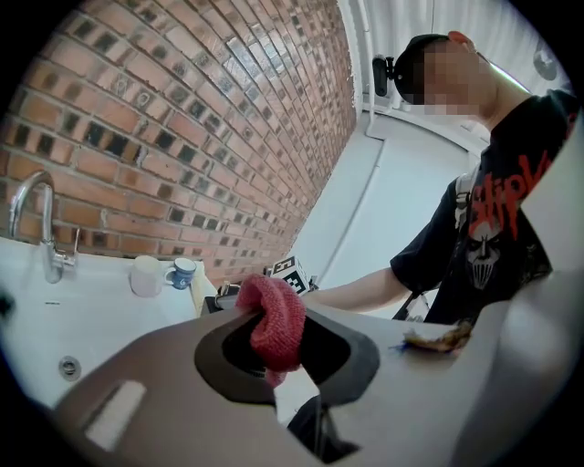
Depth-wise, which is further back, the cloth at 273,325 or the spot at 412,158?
The spot at 412,158 lies farther out.
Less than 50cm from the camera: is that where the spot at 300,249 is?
nope
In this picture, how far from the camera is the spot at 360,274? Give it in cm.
Maybe 103.9cm.
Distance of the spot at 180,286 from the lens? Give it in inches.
Close to 14.3in.
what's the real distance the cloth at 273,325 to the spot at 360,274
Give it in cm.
approx 115.7cm
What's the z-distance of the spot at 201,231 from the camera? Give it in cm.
Close to 46.8cm.
